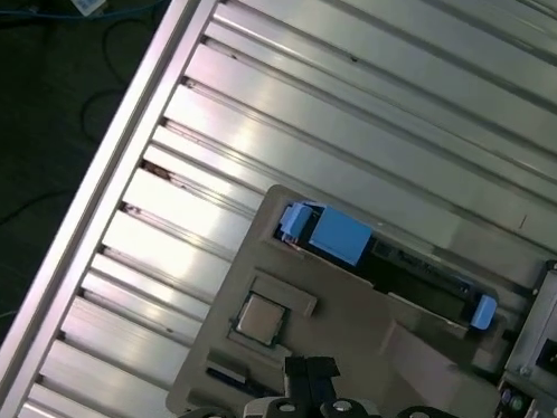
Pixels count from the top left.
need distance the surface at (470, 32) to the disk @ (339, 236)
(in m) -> 0.279 m.
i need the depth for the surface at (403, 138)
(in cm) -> 38.6 cm.
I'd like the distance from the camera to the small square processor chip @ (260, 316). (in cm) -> 35.9 cm.
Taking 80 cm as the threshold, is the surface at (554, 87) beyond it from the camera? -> Nope.
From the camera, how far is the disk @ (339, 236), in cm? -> 21.9 cm.
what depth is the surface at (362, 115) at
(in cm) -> 38.7 cm.
